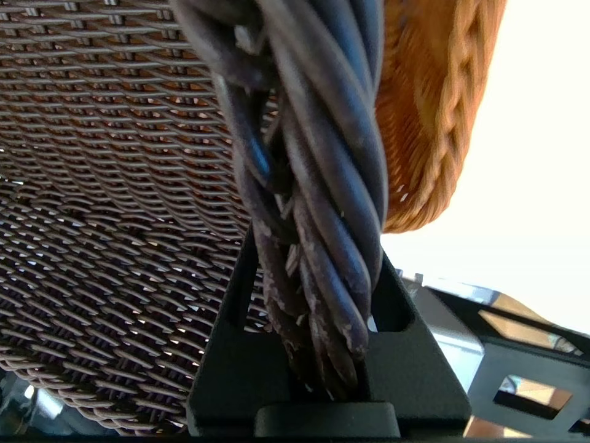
Of the two, the spot at 587,296 and the spot at 565,423, which is closest to the camera? Answer in JSON.
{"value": "spot at 587,296"}
How distant is the spot at 565,71 from the spot at 551,258 (cm)? Answer in JSON.
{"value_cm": 12.8}
From where this photo was taken, how far away is the spot at 546,338 (cm)? Answer in JSON.
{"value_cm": 34.2}
